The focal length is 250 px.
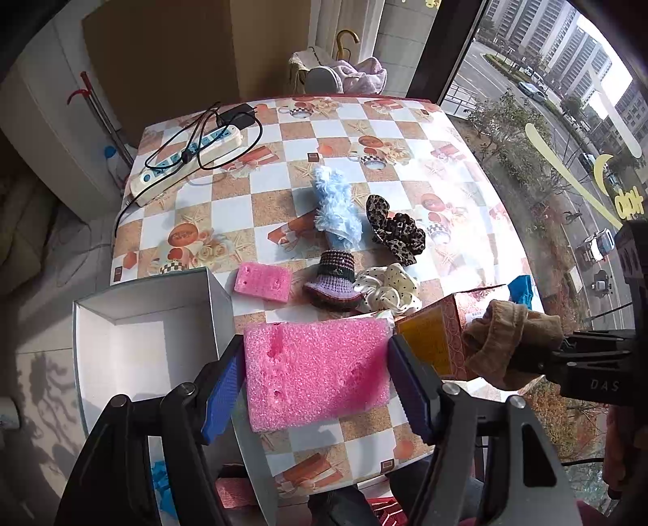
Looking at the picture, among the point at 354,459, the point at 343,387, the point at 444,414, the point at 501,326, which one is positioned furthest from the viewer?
the point at 354,459

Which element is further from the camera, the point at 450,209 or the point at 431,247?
the point at 450,209

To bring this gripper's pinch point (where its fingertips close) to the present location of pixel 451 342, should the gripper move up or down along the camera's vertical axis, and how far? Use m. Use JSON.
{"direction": "down", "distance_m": 0.023}

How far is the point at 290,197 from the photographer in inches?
14.93

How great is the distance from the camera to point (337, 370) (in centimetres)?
10.2

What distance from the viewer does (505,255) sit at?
15.18 inches

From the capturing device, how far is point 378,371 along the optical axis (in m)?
0.10

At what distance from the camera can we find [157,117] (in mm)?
725

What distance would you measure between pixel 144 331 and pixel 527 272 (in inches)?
27.14

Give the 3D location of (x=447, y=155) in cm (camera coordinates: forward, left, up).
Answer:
(45.8, -29.2, 27.1)

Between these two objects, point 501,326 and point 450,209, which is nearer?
point 501,326

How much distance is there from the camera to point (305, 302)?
32.4cm

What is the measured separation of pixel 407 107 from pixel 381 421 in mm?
683

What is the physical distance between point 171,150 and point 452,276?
1.906ft

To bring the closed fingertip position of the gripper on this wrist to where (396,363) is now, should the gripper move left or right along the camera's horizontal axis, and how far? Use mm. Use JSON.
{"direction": "right", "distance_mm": 34}

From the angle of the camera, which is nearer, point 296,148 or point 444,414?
point 444,414

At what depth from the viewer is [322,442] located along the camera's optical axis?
261 mm

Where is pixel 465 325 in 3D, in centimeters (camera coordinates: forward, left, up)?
(17.5, -12.1, -4.1)

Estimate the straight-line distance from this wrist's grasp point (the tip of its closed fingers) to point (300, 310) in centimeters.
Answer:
19.1

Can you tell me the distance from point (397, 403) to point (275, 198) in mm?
352

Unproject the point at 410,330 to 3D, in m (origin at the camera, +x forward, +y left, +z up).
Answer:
(0.250, -0.100, -0.058)

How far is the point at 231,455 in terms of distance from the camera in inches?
9.48

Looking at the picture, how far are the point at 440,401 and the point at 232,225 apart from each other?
352mm

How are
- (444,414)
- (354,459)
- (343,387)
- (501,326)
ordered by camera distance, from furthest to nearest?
(354,459) > (501,326) > (343,387) > (444,414)

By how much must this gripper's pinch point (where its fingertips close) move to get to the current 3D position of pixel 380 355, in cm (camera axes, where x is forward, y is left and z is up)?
(-2.3, -2.9, -0.2)

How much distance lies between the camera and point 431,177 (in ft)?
1.40
